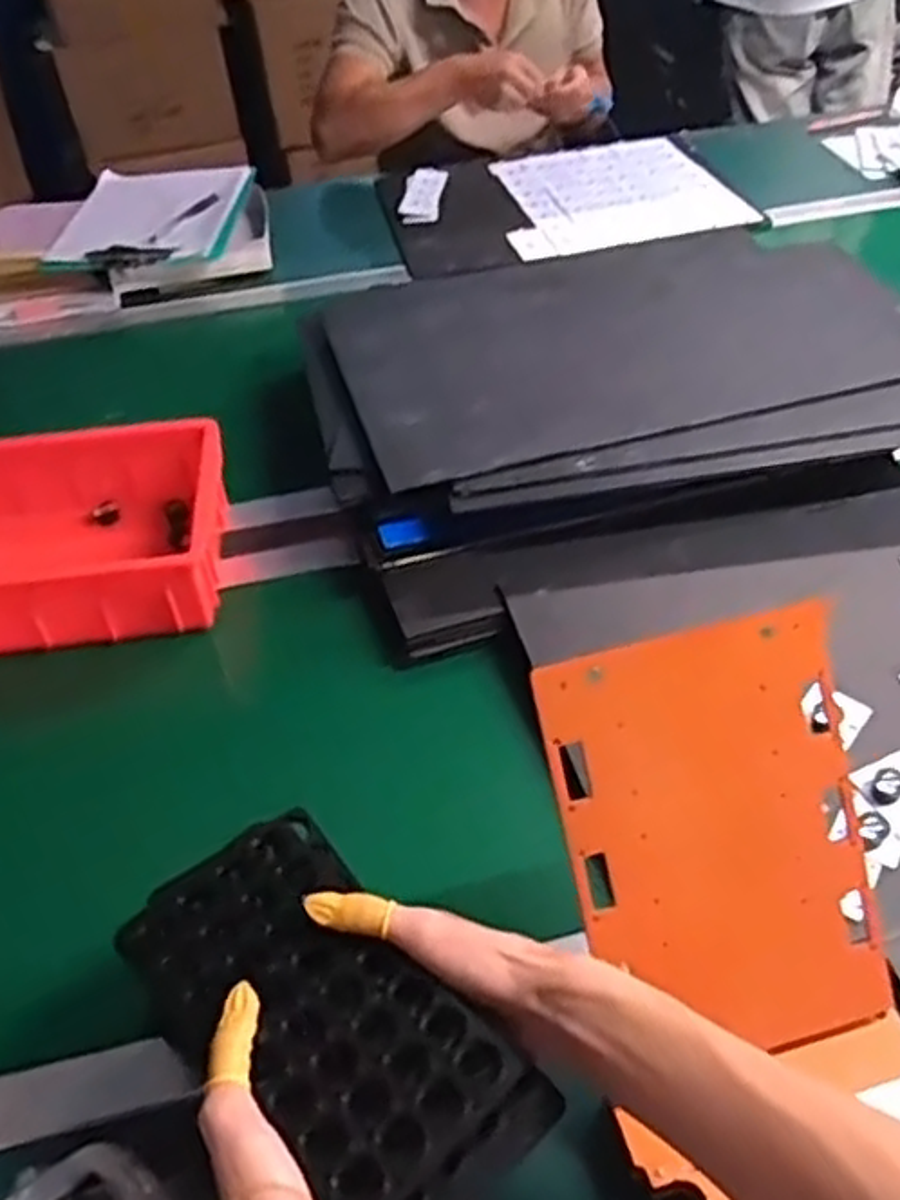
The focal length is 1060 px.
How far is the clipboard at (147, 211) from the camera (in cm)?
139.7
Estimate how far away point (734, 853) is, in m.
0.568
